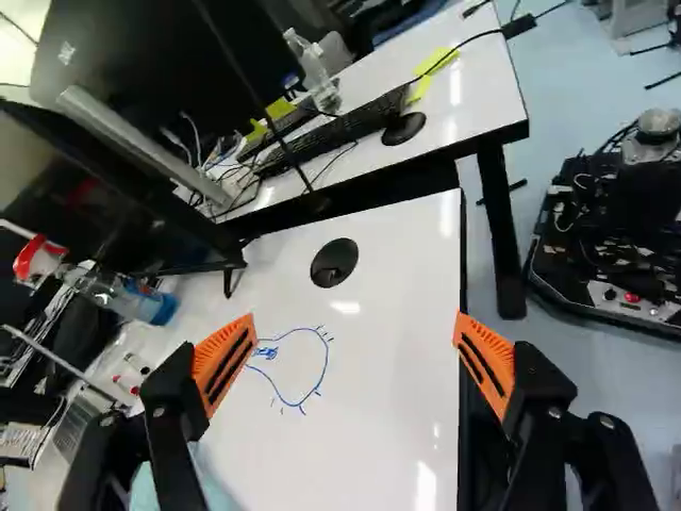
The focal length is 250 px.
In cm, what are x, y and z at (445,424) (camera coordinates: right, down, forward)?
(7.9, 13.2, 21.1)

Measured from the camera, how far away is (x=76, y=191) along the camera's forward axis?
34.4cm

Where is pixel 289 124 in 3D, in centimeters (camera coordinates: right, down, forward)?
(-18.6, -43.5, 78.3)

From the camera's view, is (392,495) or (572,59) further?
(572,59)

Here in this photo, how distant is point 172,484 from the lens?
80mm

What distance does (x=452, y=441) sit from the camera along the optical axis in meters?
0.20

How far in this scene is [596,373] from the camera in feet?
2.40

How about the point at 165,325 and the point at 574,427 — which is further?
the point at 165,325

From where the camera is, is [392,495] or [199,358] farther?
[392,495]

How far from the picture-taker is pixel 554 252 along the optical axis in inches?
34.41

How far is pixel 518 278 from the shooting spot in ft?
3.06

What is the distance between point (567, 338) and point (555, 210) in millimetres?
447

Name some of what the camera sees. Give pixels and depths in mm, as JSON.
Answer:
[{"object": "blue line drawing", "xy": [322, 367], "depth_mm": 307}, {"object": "round black disc", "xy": [333, 263], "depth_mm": 387}]

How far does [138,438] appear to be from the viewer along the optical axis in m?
0.10

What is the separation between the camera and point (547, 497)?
0.247 ft

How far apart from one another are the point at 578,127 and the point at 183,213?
1.68 metres

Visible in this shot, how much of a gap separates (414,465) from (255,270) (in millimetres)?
409

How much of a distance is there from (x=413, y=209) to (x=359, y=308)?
159 millimetres
